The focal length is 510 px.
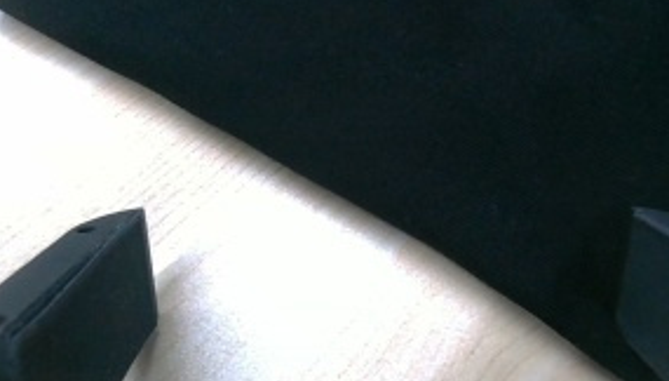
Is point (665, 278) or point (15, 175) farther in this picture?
point (15, 175)

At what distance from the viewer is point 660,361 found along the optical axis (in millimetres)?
76

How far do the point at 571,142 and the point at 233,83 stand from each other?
7.2cm

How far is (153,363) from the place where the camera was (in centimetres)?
9.9

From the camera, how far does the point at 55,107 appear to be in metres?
0.13

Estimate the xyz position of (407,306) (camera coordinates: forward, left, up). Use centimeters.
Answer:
(10.4, -1.5, -2.4)

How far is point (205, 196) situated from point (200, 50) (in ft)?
0.11

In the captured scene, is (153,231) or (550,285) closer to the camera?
(550,285)

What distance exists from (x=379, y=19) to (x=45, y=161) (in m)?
0.09

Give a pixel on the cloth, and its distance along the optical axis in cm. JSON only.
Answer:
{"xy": [430, 52], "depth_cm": 11.9}

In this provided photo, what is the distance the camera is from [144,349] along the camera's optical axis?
10.0 cm

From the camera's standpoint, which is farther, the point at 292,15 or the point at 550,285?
the point at 292,15

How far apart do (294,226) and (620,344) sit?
6.5 centimetres

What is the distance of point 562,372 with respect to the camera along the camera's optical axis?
0.09m

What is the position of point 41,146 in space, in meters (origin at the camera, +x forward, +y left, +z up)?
(0.122, 0.070, 0.010)

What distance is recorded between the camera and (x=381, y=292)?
10.6 centimetres

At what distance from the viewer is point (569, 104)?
110mm

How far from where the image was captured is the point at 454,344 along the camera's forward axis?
0.331 feet
